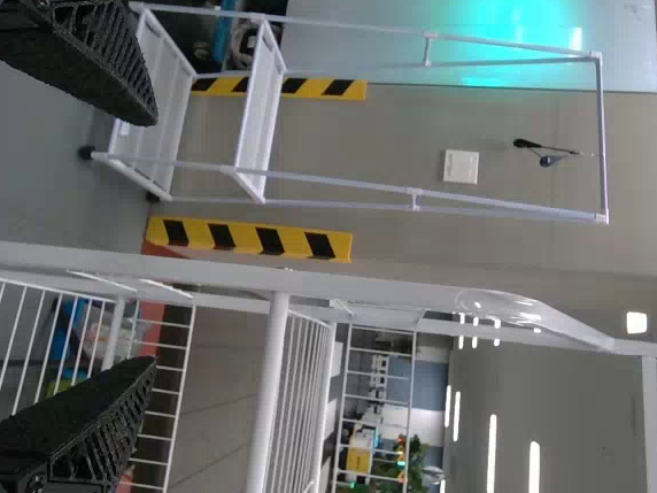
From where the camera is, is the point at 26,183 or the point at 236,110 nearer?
the point at 26,183

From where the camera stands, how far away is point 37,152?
131.9cm

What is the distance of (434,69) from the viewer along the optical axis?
1.746 metres

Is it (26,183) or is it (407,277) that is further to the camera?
(407,277)

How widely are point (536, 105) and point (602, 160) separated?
30.8cm

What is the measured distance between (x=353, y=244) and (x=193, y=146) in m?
0.769

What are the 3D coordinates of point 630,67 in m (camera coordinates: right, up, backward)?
(1.117, 0.664, -1.621)

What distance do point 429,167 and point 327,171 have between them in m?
0.371

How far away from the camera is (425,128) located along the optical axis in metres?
1.666

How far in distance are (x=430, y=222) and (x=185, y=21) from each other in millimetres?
1389

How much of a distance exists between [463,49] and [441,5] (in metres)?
0.254

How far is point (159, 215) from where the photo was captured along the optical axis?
1.775 m

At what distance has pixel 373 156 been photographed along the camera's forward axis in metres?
1.670

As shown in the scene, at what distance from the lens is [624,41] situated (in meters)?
1.653

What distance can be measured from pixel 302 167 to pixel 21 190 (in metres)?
0.893

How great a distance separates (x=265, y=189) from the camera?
1.710 m

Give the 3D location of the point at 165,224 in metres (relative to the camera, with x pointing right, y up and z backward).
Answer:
(-0.627, 0.085, -1.752)

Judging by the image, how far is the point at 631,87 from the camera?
1.601m

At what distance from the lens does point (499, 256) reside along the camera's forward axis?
1.505m

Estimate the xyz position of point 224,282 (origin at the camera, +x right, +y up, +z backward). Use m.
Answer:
(-0.068, -0.023, -0.296)

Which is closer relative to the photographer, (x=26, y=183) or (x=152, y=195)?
(x=26, y=183)
